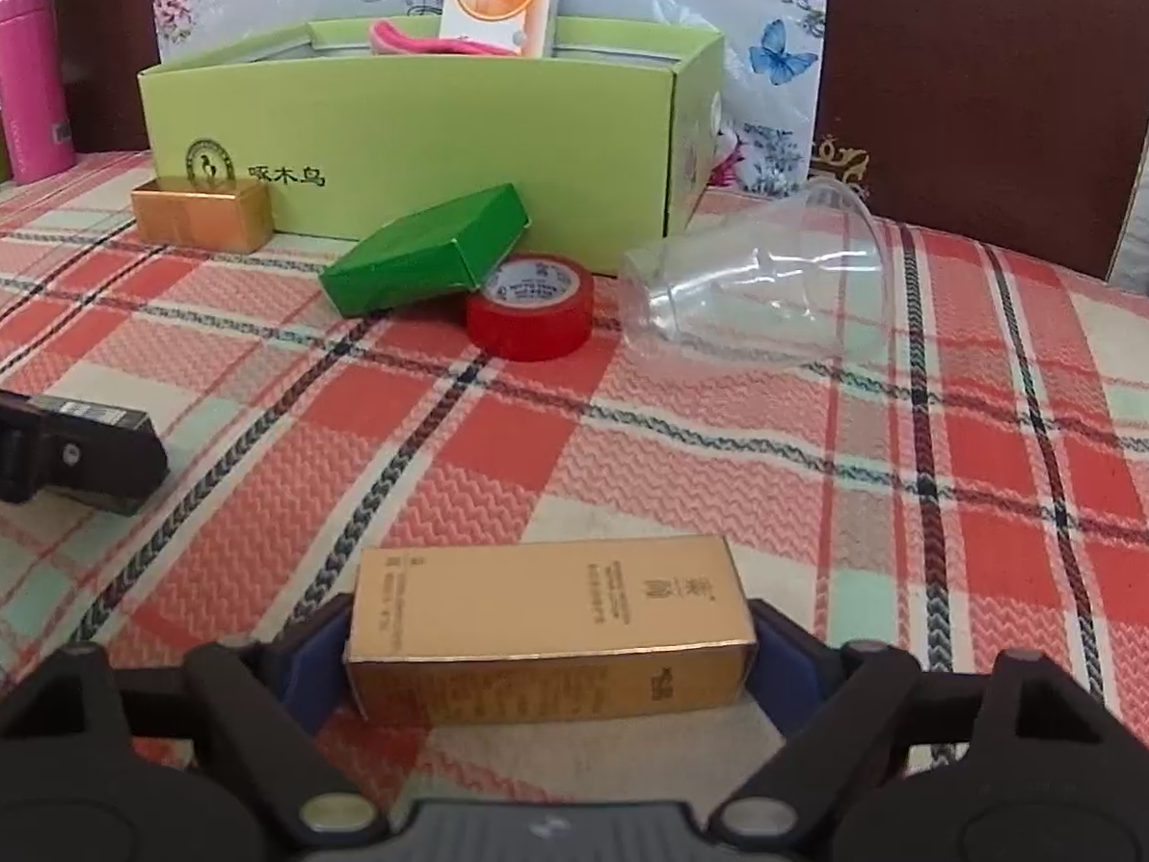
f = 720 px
Would the NumPy slice img[:, img.shape[1] // 2:] include the pink flask? no
To bring the camera into contact with one of the pink flask or the red tape roll, which needs more travel? the pink flask
If they were matching objects, which would take up more pixels in this wrist-camera shot, the red tape roll or the pink flask? the red tape roll
With x counting up from the image's left edge, would assigning the red tape roll's x to the pink flask by mistake give an x that is too large or too small? too large
Going from the bottom of the image toward the top, which do you get to later: the pink flask or the red tape roll? the pink flask
